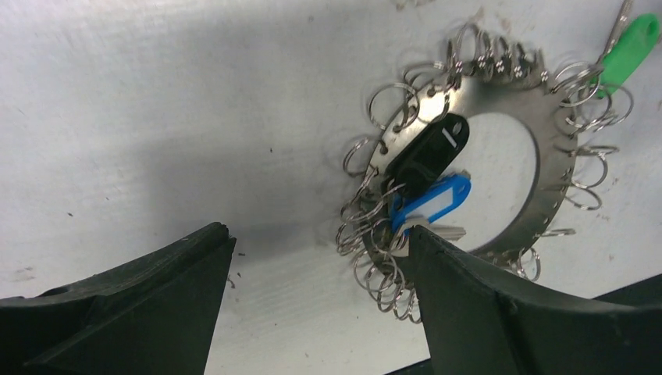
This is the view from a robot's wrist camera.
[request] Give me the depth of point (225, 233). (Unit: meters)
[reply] 0.141 meters
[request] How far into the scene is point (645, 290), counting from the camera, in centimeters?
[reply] 29.0 centimeters
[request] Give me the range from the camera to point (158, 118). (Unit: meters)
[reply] 0.131 meters
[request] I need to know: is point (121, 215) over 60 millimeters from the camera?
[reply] Yes
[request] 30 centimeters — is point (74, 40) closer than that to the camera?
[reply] Yes
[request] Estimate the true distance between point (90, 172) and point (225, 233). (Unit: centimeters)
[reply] 5.7 centimeters
